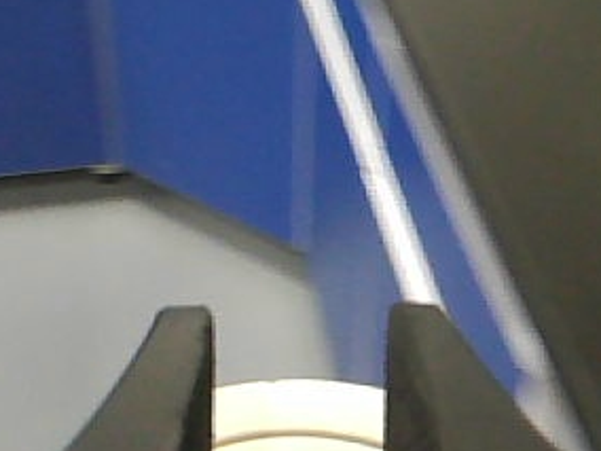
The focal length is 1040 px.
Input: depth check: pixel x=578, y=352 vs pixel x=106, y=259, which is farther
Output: Pixel x=106, y=259 is deeper.
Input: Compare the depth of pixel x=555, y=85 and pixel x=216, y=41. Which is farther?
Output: It would be pixel x=216, y=41.
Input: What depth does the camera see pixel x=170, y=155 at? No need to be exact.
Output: Approximately 1.6m.
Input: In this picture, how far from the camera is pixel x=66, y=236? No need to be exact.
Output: It's about 1.7m away.
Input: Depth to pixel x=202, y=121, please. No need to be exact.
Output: I'd say 1.5m.
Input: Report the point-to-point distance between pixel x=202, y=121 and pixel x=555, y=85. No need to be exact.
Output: About 1.0m.
